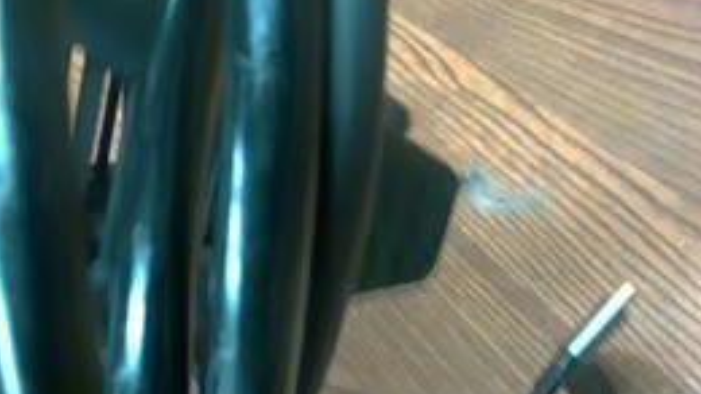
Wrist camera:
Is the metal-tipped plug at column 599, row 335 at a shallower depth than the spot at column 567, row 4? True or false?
true
